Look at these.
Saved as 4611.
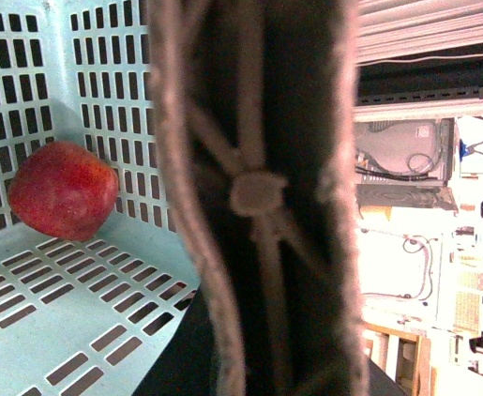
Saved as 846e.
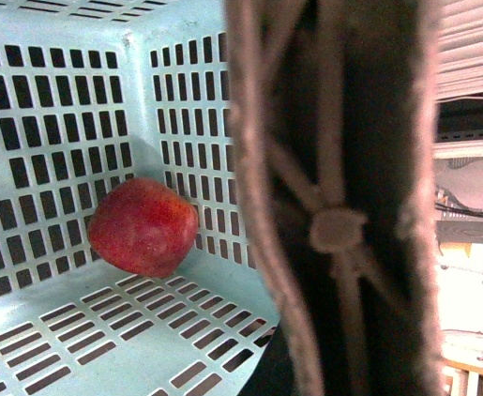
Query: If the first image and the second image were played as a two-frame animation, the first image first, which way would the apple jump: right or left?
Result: right
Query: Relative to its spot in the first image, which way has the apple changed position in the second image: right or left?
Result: right
